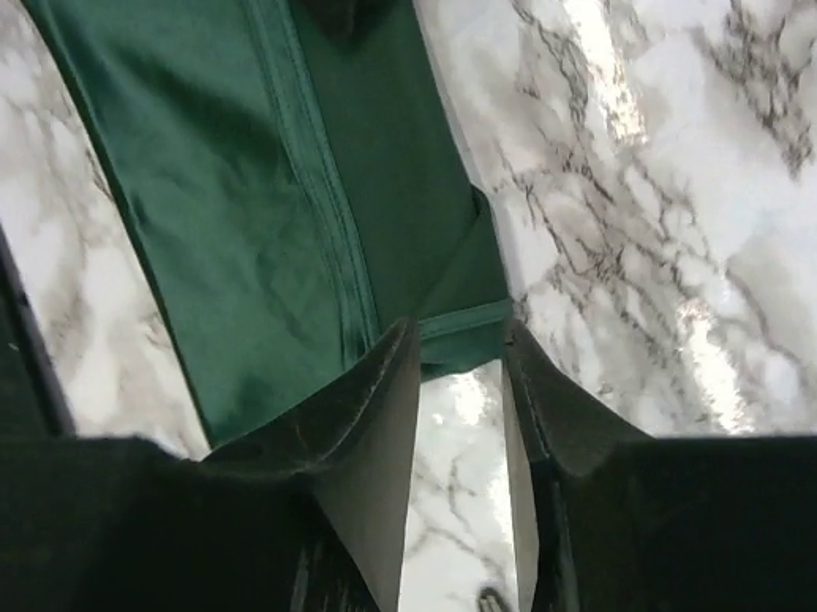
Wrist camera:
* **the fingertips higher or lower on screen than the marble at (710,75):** lower
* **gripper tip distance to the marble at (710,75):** 16.9 cm
